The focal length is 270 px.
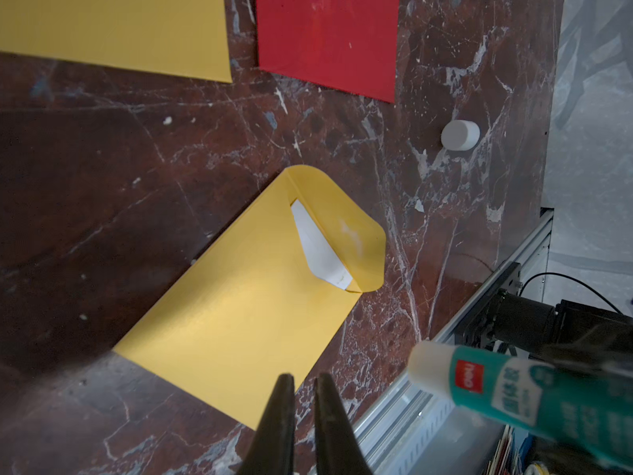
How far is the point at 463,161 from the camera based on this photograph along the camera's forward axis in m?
0.28

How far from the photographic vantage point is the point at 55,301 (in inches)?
3.67

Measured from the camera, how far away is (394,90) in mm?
193

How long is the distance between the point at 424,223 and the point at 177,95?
21.7 centimetres

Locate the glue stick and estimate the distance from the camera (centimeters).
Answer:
(535,394), 9.2 centimeters

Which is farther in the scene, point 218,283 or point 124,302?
point 218,283

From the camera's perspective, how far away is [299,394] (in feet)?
0.60

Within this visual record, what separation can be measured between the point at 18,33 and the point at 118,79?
0.03m

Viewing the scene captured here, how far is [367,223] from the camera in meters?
0.19

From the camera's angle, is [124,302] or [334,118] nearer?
[124,302]

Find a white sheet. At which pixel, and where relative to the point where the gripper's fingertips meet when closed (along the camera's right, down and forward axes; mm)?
(317,242), offset (4, -47, 71)

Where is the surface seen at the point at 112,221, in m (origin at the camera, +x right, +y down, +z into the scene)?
(-0.080, -0.006, 0.101)

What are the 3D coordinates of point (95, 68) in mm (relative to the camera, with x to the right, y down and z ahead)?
(-79, -56, 91)

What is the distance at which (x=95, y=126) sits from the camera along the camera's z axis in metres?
0.09

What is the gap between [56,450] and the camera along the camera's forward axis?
100 millimetres

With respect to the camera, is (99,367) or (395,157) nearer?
(99,367)

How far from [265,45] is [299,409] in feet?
0.67

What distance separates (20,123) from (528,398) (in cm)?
18.7

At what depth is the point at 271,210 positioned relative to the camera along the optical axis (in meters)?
0.14

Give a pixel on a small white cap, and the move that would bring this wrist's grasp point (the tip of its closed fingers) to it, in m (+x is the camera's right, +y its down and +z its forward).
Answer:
(459, 135), offset (0.127, -0.132, 0.139)
